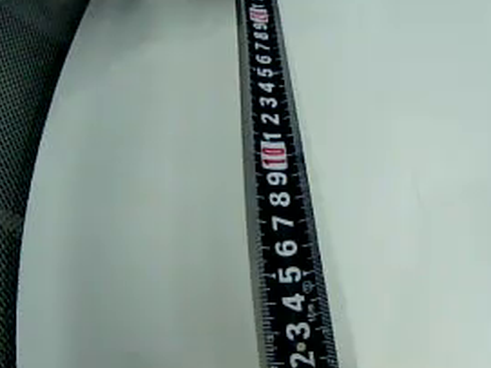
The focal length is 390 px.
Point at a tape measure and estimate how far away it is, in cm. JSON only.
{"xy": [298, 347], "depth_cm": 12.5}
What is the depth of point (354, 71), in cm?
18.2
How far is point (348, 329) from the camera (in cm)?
13.5
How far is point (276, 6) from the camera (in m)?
0.20
